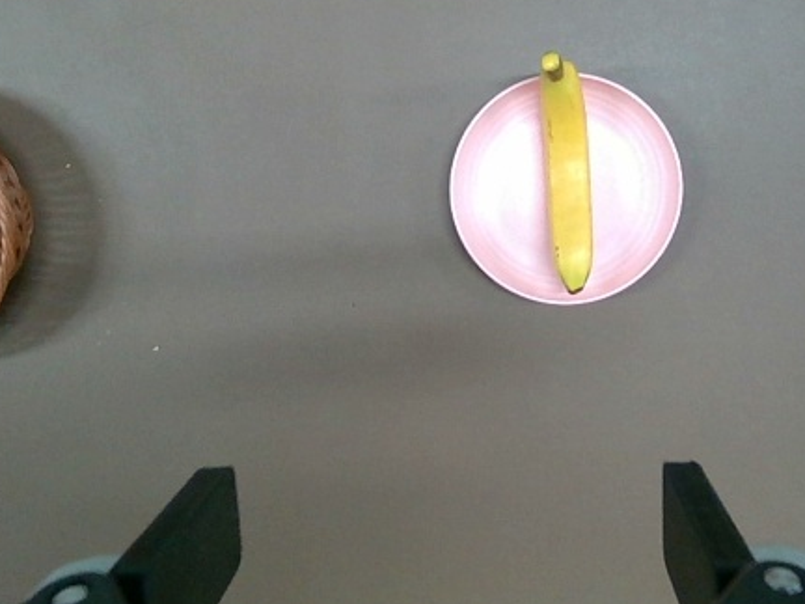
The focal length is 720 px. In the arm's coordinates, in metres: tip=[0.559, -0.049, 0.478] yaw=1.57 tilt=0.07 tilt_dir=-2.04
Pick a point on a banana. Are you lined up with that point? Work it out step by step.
Banana: at (567, 176)
Where the gripper would land: (514, 236)
Gap right in the image ≈ 0.044 m
Gap up in the image ≈ 0.054 m
Image right, in the arm's axes = (cos(yaw), sin(yaw)) = (cos(1.57), sin(1.57)) = (0.001, 1.000)
Image up, in the arm's axes = (-sin(yaw), cos(yaw)) = (-1.000, 0.001)
Move = gap right × image right + gap up × image up = 0.044 × (0.001, 1.000) + 0.054 × (-1.000, 0.001) = (-0.054, 0.044) m
Goal = tip + move = (0.559, -0.049) + (-0.054, 0.044) = (0.505, -0.005) m
Length of the move = √((-0.054)² + 0.044²) = 0.070 m
Lined up (within 0.02 m)? 0.070 ≥ 0.02, so no
